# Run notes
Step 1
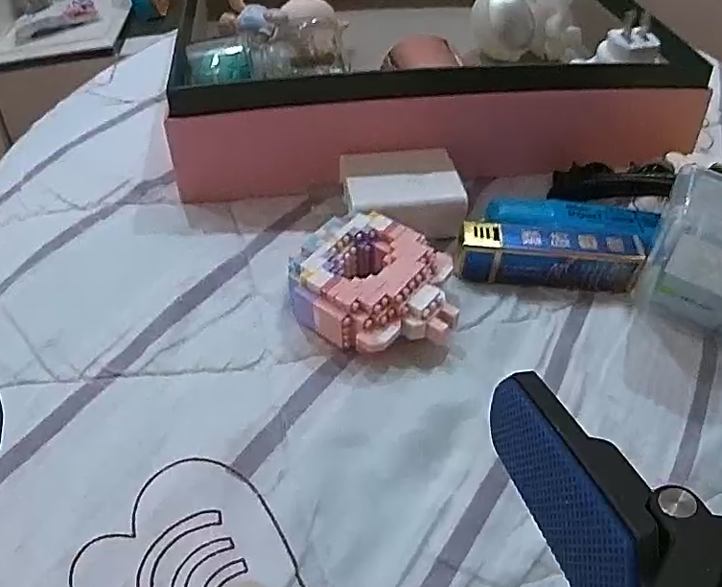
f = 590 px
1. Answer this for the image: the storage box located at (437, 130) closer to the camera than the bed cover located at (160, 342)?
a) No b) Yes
a
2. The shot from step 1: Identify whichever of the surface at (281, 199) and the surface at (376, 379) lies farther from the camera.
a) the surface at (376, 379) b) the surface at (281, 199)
b
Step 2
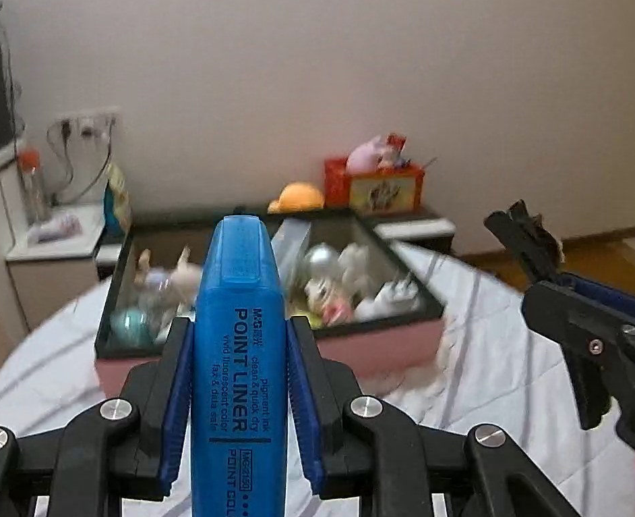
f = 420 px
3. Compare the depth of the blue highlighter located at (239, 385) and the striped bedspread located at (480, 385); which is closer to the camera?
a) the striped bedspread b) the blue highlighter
b
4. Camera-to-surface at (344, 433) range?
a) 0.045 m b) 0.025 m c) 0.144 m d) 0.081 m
d
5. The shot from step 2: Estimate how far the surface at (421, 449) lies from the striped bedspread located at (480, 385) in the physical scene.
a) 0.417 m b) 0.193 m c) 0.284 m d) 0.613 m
c
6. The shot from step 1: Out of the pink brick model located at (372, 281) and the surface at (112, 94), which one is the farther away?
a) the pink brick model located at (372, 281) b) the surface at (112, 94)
b
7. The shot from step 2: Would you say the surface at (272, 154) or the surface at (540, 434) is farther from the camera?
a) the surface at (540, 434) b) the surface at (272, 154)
b
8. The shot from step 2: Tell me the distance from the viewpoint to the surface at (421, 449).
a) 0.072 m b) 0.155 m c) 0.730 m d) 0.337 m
a
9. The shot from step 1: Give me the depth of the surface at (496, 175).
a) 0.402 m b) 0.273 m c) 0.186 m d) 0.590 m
b
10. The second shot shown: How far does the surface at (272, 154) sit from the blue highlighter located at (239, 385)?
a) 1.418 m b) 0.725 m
a
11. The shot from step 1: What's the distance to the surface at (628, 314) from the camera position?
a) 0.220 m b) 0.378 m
a
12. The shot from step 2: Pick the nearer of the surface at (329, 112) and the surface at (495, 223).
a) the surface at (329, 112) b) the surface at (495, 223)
b
